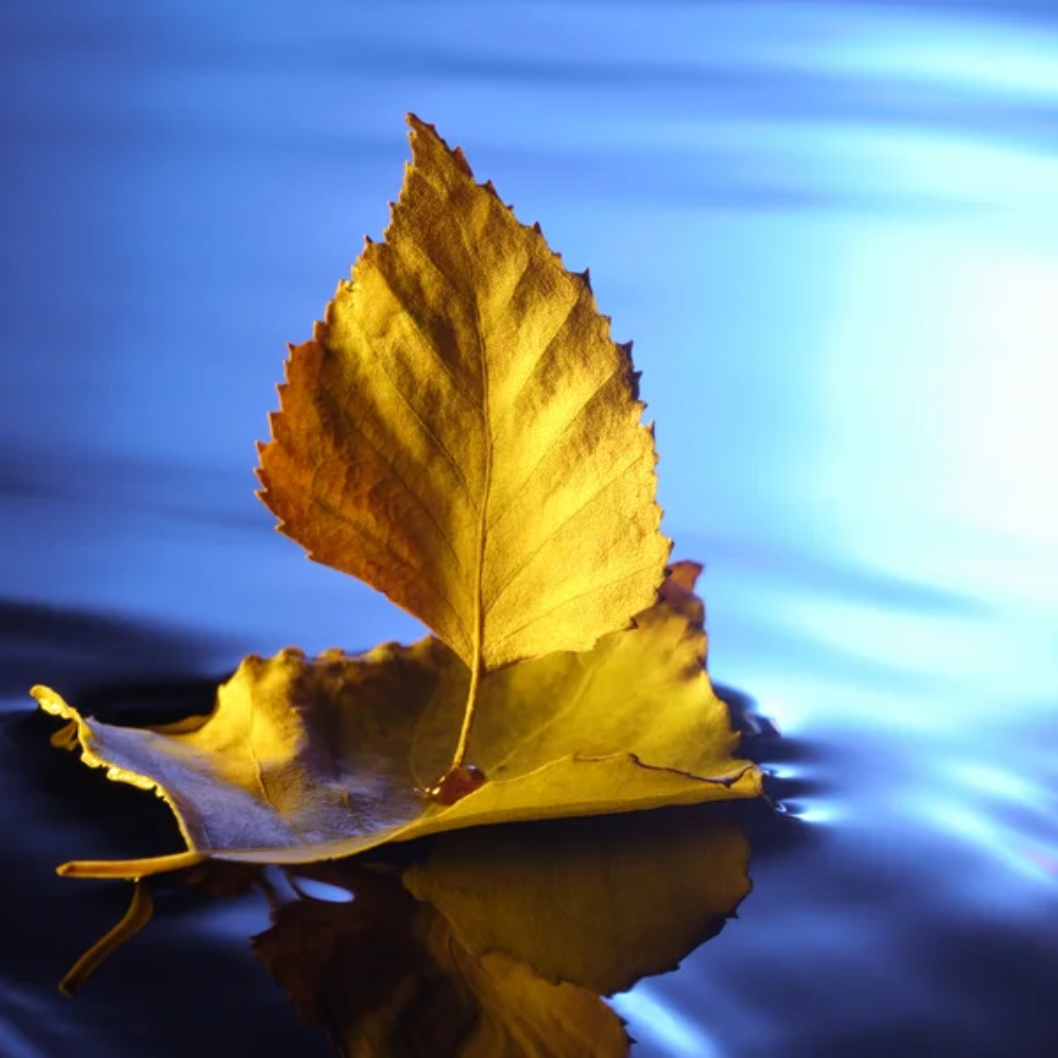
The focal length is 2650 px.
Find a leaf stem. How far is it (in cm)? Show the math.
Position in the image: (468, 713)
Opposite edges: (454, 769), (480, 649)
Size in pixels = √((480 - 454)² + (769 - 649)²) = 123 px
Actual size ≈ 1.1 cm
Distance from the camera = focal length · actual size / size in pixels = 2650 · 1.1 / 123 = 23.7 cm
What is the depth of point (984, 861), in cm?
25.6
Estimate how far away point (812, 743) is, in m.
0.279
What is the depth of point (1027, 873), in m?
0.254
